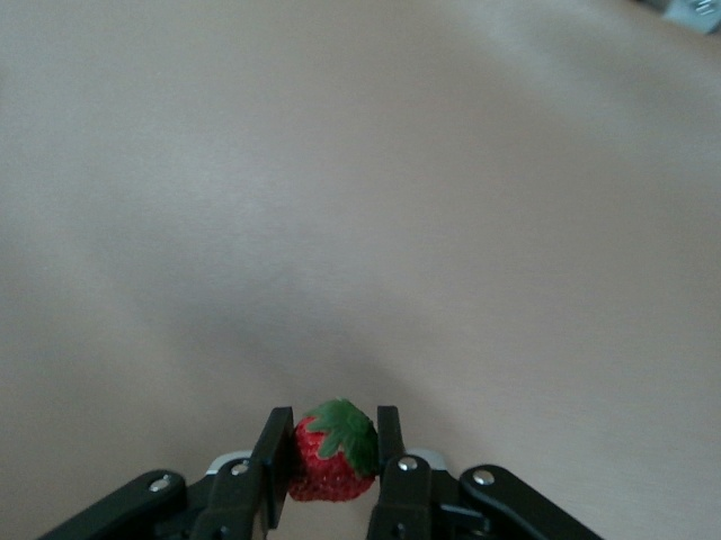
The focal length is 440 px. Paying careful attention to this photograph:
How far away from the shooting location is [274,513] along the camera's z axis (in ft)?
0.41

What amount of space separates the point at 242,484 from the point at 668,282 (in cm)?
19.8

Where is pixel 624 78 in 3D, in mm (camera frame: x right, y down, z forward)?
(140, -104, 232)

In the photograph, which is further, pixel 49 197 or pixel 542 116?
pixel 49 197

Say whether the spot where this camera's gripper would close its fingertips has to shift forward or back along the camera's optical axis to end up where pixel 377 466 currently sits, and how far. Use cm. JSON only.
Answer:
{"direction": "back", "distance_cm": 2.8}

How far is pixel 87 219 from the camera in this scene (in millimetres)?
261

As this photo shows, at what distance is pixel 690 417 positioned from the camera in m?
0.18

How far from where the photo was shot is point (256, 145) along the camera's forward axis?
258 mm

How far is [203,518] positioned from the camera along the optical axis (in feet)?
0.30

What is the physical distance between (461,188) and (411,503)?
6.60 inches

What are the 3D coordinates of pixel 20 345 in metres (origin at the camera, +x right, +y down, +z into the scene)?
(-0.189, 0.041, 0.239)

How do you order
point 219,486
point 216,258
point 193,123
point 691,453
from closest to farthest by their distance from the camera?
point 219,486
point 691,453
point 216,258
point 193,123

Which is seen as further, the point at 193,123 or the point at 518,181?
the point at 193,123

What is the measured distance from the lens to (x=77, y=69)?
0.30 m

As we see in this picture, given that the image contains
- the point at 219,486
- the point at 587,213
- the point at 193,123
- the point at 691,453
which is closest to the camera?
the point at 219,486

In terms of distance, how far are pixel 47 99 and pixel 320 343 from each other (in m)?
0.27

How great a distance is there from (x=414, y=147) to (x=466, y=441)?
15.2 centimetres

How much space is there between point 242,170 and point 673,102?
0.767 ft

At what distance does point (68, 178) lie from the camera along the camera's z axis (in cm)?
27.4

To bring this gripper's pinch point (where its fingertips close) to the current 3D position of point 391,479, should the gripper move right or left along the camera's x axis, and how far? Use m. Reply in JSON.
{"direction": "right", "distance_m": 0.018}

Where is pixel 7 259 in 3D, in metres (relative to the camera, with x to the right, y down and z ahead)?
(-0.214, -0.008, 0.259)

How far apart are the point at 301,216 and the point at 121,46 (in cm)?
19.9

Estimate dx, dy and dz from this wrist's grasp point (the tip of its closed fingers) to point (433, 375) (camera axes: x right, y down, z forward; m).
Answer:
(0.043, -0.012, 0.038)

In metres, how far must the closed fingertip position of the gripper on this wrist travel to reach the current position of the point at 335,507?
0.05

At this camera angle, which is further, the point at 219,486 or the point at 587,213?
the point at 587,213

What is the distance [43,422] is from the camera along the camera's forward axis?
22.2cm

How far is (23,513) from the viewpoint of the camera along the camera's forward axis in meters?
0.21
